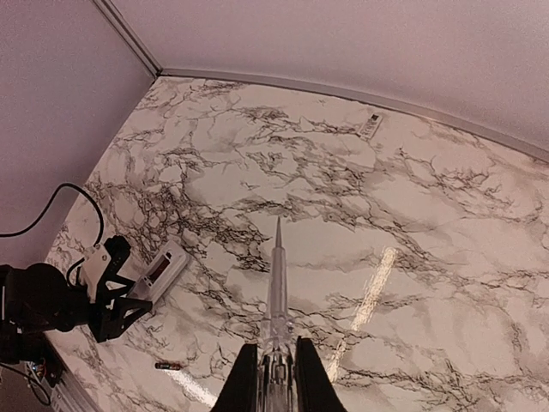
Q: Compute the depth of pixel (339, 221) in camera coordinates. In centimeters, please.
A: 40.8cm
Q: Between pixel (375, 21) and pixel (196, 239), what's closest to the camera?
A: Pixel (375, 21)
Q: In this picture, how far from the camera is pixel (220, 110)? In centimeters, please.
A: 57.9cm
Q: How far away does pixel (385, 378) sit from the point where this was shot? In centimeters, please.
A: 30.3cm
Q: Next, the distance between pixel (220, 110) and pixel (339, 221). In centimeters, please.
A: 33.8cm
